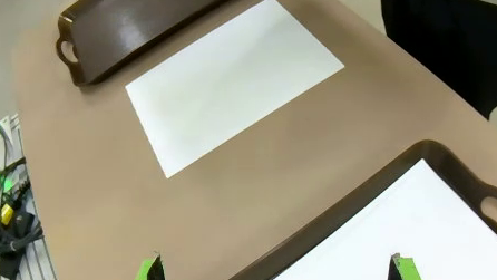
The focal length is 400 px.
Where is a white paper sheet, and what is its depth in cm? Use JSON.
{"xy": [259, 60], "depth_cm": 60.5}
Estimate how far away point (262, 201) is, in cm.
49.4
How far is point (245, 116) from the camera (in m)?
0.560
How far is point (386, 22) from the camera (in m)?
0.832
